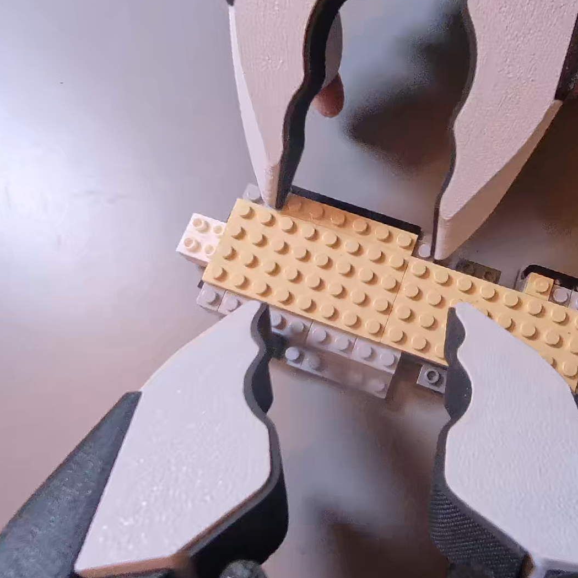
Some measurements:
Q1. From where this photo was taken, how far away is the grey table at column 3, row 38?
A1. The depth is 23.1 centimeters.

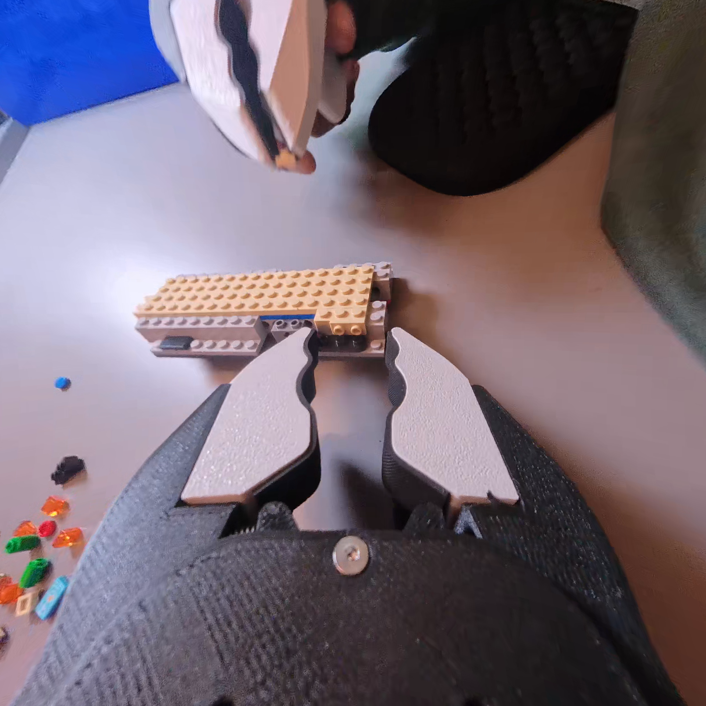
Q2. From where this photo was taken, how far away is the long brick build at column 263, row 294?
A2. The depth is 15.5 centimeters.

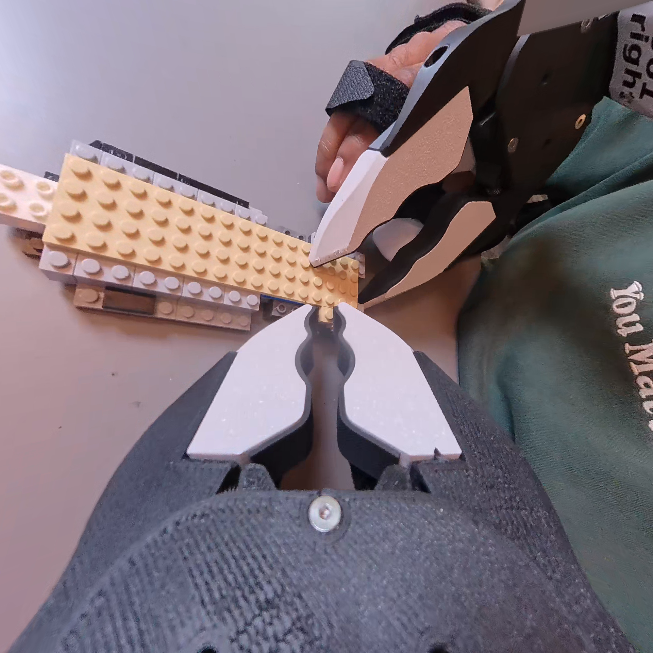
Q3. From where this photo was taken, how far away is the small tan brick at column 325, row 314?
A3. The depth is 14.3 centimeters.

